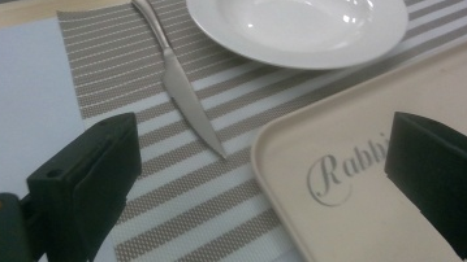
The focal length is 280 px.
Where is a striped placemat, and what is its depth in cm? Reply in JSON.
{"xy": [155, 197], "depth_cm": 17.9}
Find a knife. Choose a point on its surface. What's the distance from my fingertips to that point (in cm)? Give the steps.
Where the fingertips would meet: at (259, 125), depth ≈ 11.4 cm
Knife: at (181, 90), depth ≈ 23.3 cm
Forward = object depth - fingertip depth = 23.3 - 11.4 = 11.9 cm
Right of the fingertips ≈ -5.4 cm
Down from the fingertips ≈ -2.1 cm
Total distance = √(forward² + right² + down²) = √(11.9² + (-5.4)² + (-2.1)²) = 13.2 cm
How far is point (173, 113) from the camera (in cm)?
22.2
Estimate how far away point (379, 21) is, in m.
0.262
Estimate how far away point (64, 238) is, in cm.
6.1
